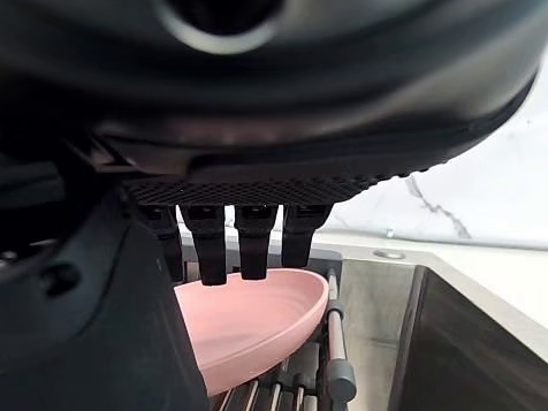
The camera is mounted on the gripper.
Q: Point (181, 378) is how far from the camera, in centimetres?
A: 6.5 cm.
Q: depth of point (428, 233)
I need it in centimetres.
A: Roughly 46.4 cm.
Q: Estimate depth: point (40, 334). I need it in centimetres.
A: That's 4.6 cm.
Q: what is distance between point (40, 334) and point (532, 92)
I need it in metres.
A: About 0.516 m apart.
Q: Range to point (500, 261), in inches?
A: 14.7 in, roughly.
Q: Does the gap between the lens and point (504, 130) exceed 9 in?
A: yes
